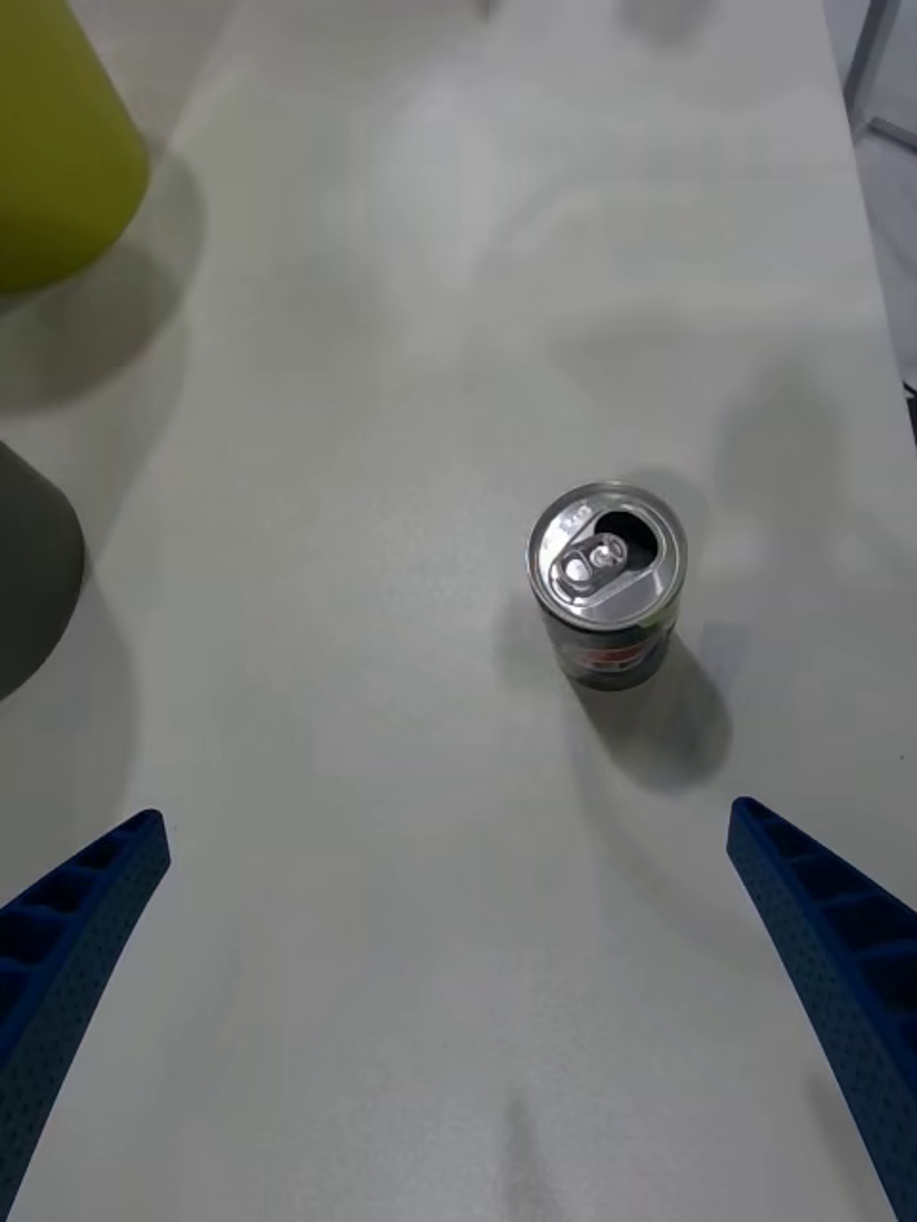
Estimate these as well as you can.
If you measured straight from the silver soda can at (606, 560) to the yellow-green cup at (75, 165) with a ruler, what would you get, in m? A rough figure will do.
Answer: That's roughly 0.42 m.
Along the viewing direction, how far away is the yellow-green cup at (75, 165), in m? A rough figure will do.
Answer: Somewhere near 0.44 m.
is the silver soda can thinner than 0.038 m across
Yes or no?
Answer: no
